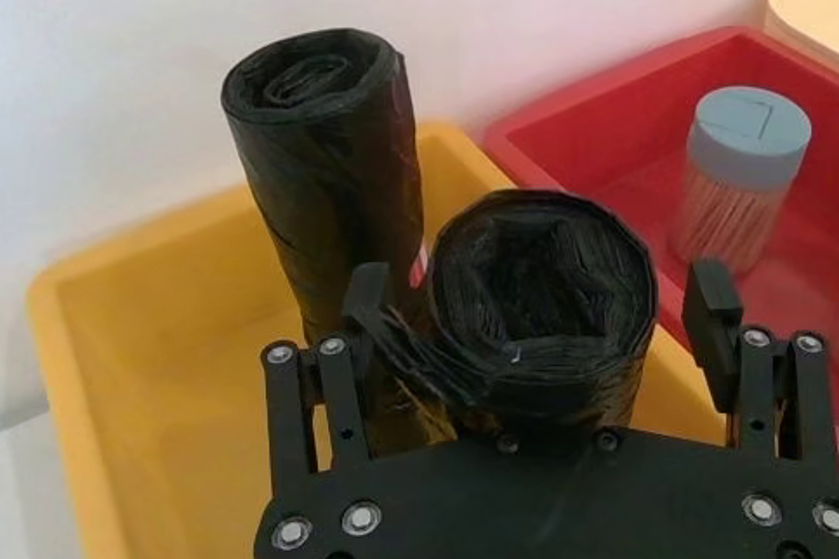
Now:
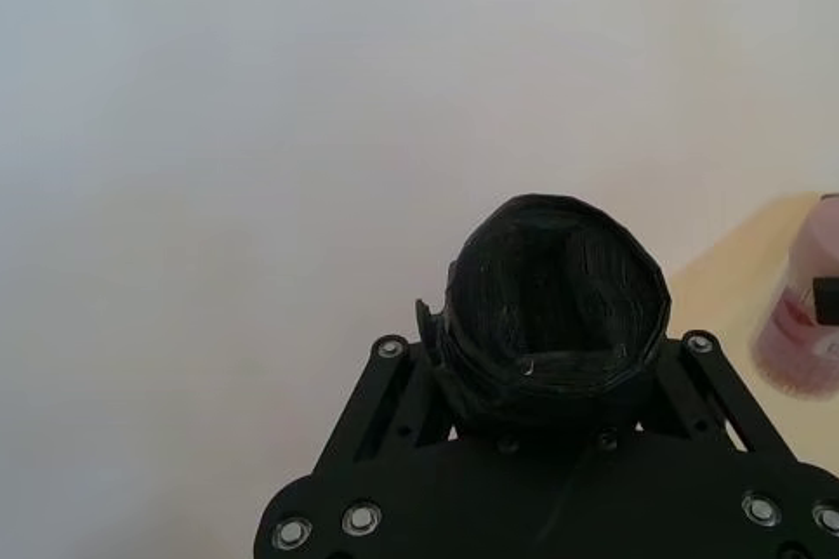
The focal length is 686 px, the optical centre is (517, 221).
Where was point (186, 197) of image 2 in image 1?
out of view
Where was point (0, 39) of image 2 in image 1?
out of view
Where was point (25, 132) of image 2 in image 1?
out of view
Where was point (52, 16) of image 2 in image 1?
out of view
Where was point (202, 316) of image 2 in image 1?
out of view
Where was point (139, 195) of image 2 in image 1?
out of view
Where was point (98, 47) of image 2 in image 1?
out of view
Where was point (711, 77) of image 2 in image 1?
out of view
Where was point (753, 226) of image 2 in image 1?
out of view
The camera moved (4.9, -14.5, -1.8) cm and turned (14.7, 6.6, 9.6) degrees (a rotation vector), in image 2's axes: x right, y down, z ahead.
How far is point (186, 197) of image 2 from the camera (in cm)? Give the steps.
In image 1: out of view, so can't triangulate
Depth ≈ 24.9 cm
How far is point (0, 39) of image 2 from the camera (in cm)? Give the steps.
In image 1: out of view, so can't triangulate
Depth ≈ 19.7 cm
